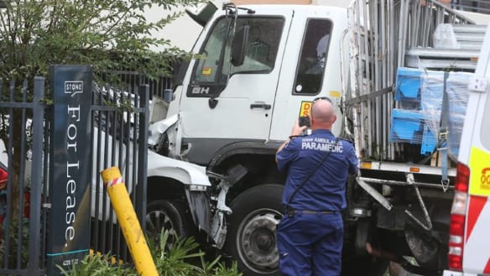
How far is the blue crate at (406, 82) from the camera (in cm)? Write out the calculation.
Endpoints: (408, 67), (408, 99)
Real size ≈ 26.2 cm
Size in pixels = 99 − 67 = 32 px
Focal length ≈ 1390 px
Depth = focal length × real size / size in pixels = 1390 × 26.2 / 32 = 1138.1 cm
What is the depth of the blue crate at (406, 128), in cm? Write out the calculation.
Endpoints: (406, 109), (407, 142)
Real size ≈ 26.7 cm
Size in pixels = √((407 − 406)² + (142 − 109)²) = 33 px
Depth = focal length × real size / size in pixels = 1390 × 26.7 / 33 = 1124.6 cm
